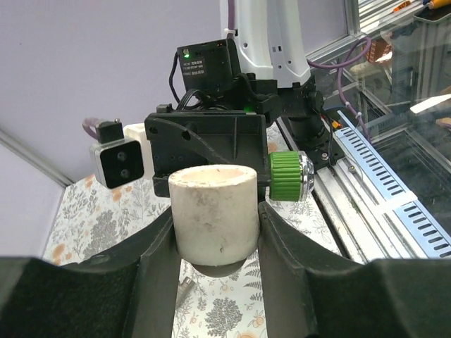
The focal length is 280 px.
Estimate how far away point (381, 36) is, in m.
0.70
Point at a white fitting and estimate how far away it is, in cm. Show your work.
Pixel: (213, 197)
Opposite edges: (173, 220), (256, 210)
Apparent size = sqrt((256 - 173)^2 + (220 - 210)^2) = 84 px
Real size ≈ 3.5 cm
Distance from the camera = focal length * real size / apparent size = 280 * 3.5 / 84 = 11.7 cm
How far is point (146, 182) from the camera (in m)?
0.73
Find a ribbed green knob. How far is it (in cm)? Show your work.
Pixel: (285, 188)
Opposite edges: (285, 151), (286, 201)
Apparent size = sqrt((286 - 285)^2 + (201 - 151)^2) = 50 px
Real size ≈ 3.6 cm
Distance from the camera = focal length * real size / apparent size = 280 * 3.6 / 50 = 20.2 cm
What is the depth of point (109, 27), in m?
0.66
